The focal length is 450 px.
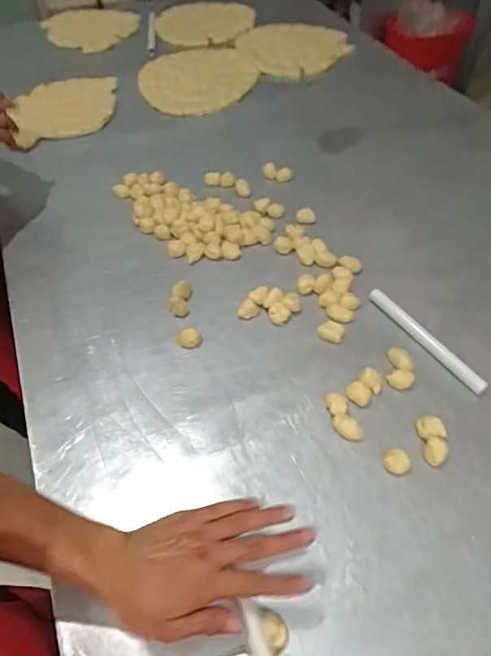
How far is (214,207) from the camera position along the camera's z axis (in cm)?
83.7

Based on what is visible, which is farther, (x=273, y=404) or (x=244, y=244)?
(x=244, y=244)

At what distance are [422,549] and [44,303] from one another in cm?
65.6

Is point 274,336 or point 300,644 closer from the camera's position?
point 300,644

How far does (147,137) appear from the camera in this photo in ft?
3.436

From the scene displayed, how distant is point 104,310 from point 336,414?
0.399 m

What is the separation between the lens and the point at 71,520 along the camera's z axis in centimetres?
41.9

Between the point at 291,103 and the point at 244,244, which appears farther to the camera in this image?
the point at 291,103

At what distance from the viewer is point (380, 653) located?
45.3 centimetres

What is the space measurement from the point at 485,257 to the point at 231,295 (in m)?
0.412

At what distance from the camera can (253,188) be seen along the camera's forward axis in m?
0.925

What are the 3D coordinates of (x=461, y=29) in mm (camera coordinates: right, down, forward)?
(1013, -1398, 2132)

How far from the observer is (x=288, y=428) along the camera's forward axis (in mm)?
593

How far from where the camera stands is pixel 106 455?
578 mm

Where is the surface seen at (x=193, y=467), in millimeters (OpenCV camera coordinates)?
(-66, 174, 568)

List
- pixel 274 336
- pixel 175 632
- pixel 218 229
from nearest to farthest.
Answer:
1. pixel 175 632
2. pixel 274 336
3. pixel 218 229

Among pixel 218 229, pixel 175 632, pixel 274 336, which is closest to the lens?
pixel 175 632

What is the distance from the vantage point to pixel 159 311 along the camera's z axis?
70.8 centimetres

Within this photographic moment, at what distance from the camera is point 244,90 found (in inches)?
46.01

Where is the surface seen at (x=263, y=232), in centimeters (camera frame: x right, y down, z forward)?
(3.3, -17.4, 82.8)

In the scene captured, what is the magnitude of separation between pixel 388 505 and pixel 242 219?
53.1 cm

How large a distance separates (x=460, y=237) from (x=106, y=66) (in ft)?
4.324

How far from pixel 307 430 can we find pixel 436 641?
9.88 inches
